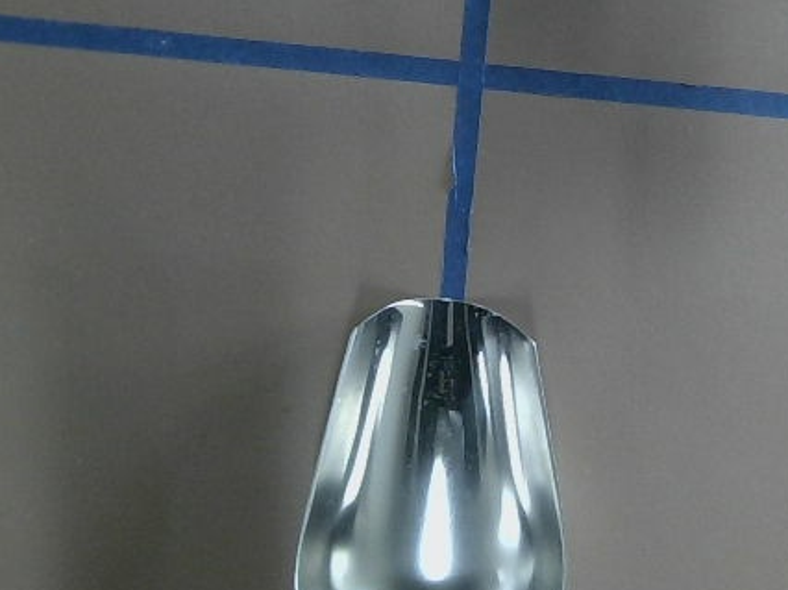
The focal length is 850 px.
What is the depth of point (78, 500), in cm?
33.6
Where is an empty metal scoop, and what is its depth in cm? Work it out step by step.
Location: (430, 513)
Endpoints: (307, 507), (559, 507)
Apparent size = 559 - 307 = 252 px
Physical size: about 9.5 cm
Depth = focal length * physical size / apparent size = 850 * 9.5 / 252 = 32.0 cm
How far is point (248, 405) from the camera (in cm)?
33.9
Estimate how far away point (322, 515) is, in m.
0.32
